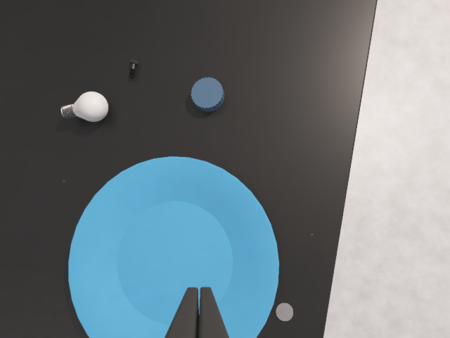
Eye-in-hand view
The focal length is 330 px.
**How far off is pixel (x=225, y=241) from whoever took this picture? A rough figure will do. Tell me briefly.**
It's 39 cm away.

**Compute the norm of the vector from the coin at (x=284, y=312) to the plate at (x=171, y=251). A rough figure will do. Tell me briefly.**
Looks like 15 cm.

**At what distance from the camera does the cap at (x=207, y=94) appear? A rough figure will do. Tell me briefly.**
Estimated at 41 cm.

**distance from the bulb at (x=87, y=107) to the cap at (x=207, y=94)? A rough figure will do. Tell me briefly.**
15 cm or so.

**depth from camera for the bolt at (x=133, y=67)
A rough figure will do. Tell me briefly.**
The depth is 44 cm.

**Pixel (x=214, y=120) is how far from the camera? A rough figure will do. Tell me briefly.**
Looks like 42 cm.

